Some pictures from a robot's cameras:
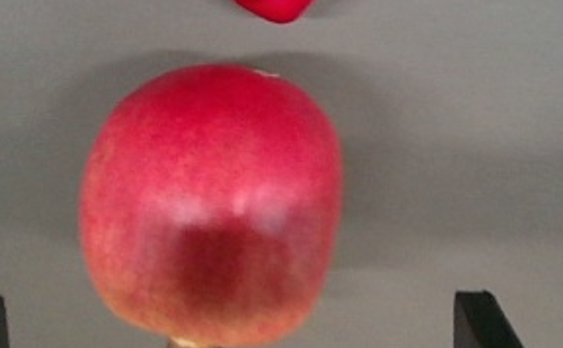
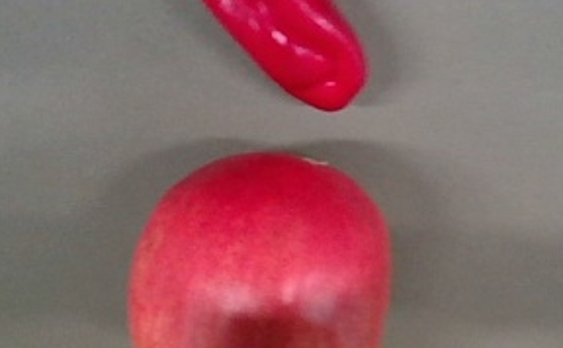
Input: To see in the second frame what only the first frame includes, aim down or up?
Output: Down
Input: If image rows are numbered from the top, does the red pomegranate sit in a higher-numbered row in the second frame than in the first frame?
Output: Yes
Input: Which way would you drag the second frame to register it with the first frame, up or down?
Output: Up
